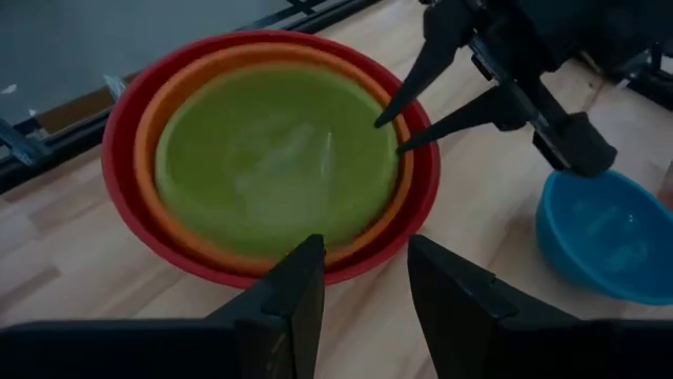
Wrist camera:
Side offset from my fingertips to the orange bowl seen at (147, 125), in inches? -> left: 6.2 in
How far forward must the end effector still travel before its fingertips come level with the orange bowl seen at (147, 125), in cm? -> 16.4 cm
